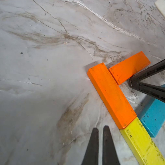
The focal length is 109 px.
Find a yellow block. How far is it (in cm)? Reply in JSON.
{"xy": [141, 144], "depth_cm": 14.0}
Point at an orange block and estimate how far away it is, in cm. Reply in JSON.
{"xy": [128, 67], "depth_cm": 18.6}
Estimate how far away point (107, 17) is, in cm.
24.6
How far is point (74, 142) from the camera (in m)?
0.130
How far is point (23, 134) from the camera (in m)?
0.118
